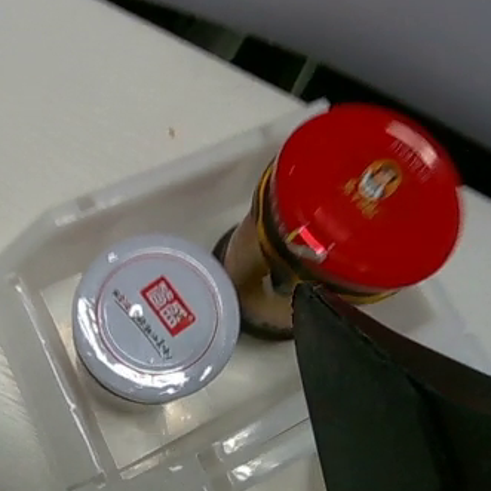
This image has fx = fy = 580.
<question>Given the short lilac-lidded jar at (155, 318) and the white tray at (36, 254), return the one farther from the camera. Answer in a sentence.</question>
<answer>From the camera's viewpoint, the farther of the short lilac-lidded jar at (155, 318) and the white tray at (36, 254) is the white tray.</answer>
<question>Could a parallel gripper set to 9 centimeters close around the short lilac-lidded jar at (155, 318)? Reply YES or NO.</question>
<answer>YES</answer>
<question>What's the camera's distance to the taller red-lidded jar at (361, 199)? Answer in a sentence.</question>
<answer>The camera sees the taller red-lidded jar at (361, 199) at a depth of 19 centimeters.</answer>
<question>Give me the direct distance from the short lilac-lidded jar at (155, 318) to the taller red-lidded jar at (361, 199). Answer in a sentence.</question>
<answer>The segment joining the short lilac-lidded jar at (155, 318) and the taller red-lidded jar at (361, 199) has a length of 8 centimeters.</answer>
